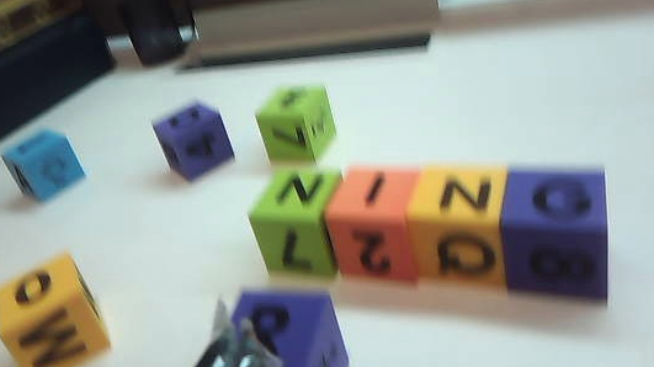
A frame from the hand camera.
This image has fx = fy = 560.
For a person standing where the camera is and facing the same way, which hand, left or right, is farther from the blue block near (x=43, y=165)?
Right.

To make 'the blue block near (x=43, y=165) is ___ the camera than the yellow cube near (x=52, y=329)' false, which would you put in the blank, closer to or farther from?
Closer to.

To hold on to the blue block near (x=43, y=165) with a single half-width crop, which side should I cut away, right or left?
Right.

If the camera fired its flash, would the yellow cube near (x=52, y=329) catch less of that light than the blue block near (x=43, y=165)?
No.

If this photo is mirrored horizontally, which side of the yellow cube near (x=52, y=329) will the green cube near (x=296, y=122) be on, left or right?
Left.

Plotting raw top-origin pixel (x, y) centers on a standard y-up chart, which point sits nearer the chart's top, the yellow cube near (x=52, y=329) or the green cube near (x=296, y=122)?
The yellow cube.

